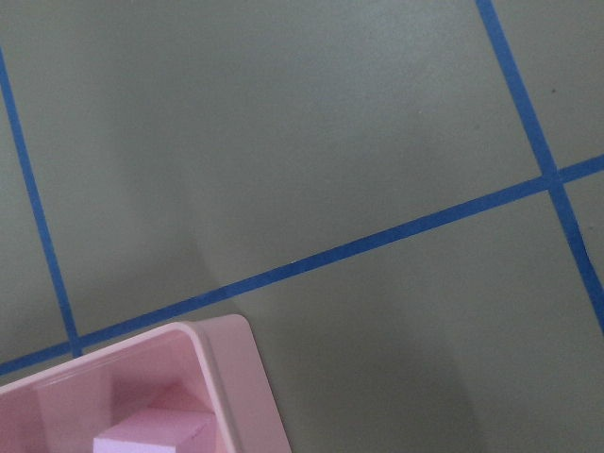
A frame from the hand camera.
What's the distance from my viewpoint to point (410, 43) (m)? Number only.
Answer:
0.324
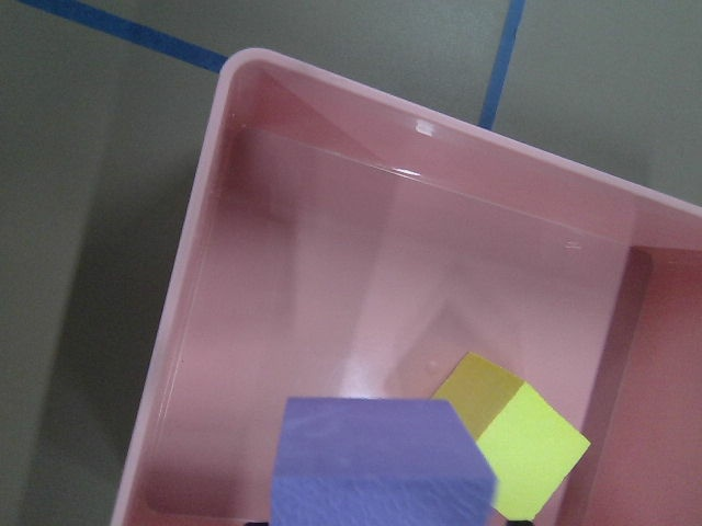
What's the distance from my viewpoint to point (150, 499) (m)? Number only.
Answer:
0.285
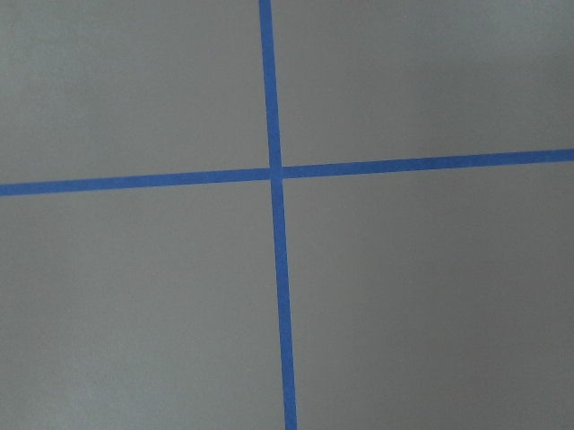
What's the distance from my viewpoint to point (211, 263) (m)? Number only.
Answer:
0.348
